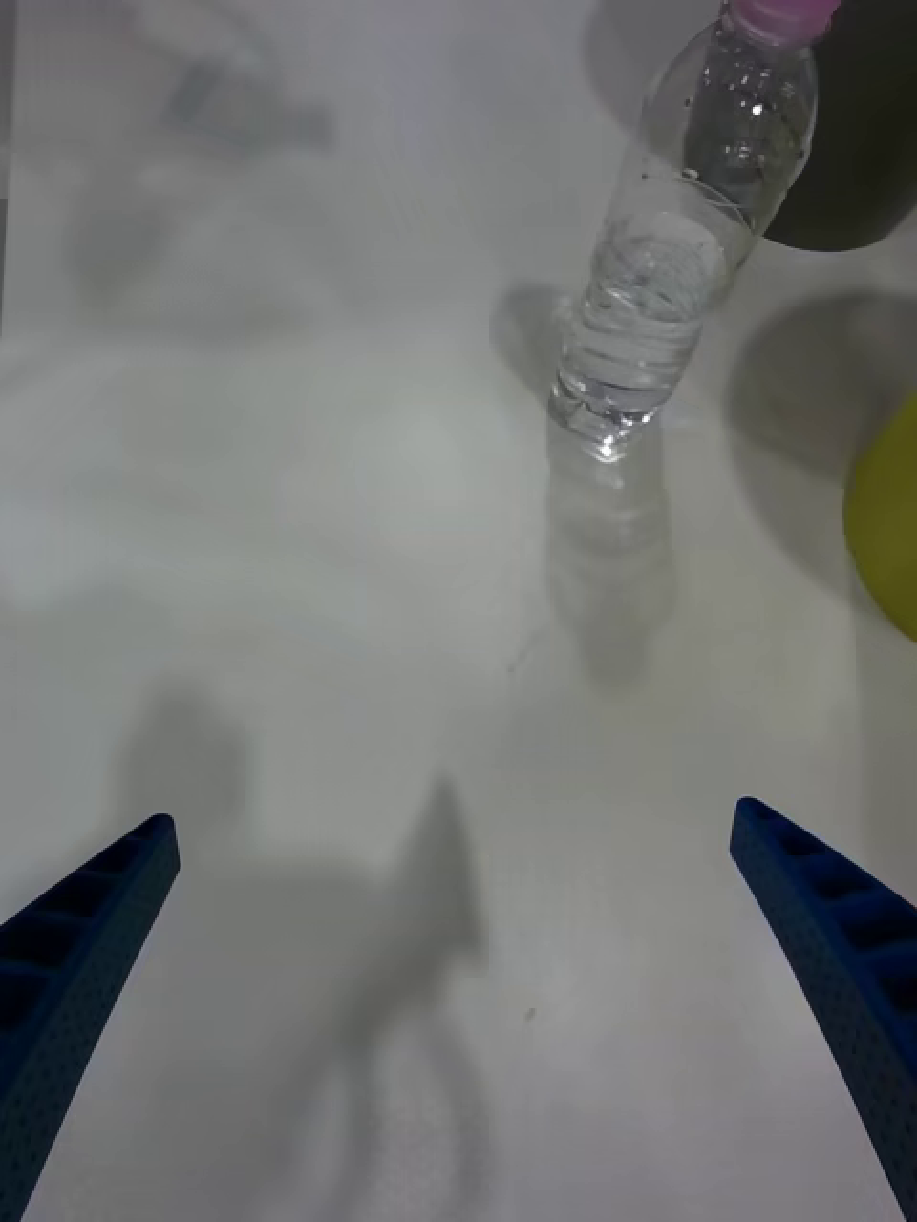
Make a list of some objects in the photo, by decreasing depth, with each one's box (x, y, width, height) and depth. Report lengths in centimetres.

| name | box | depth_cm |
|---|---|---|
| dark gray container | [766, 0, 151, 250] | 42.0 |
| clear plastic water bottle | [550, 0, 289, 456] | 25.2 |

